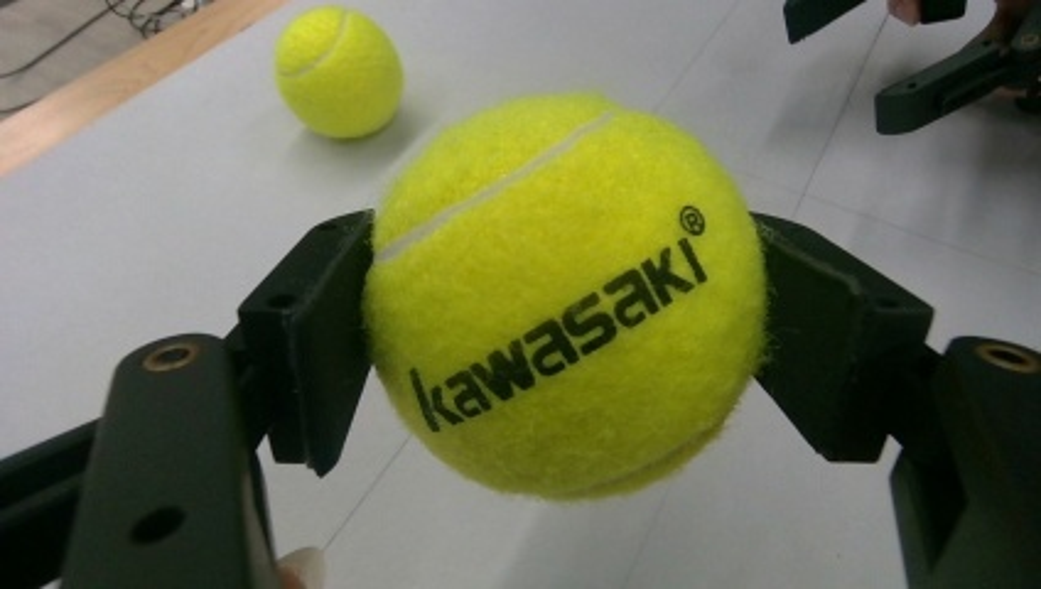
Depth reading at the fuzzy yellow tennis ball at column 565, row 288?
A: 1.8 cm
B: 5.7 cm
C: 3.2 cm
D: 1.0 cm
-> B: 5.7 cm
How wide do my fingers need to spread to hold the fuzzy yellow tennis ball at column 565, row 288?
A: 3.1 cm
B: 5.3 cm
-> B: 5.3 cm
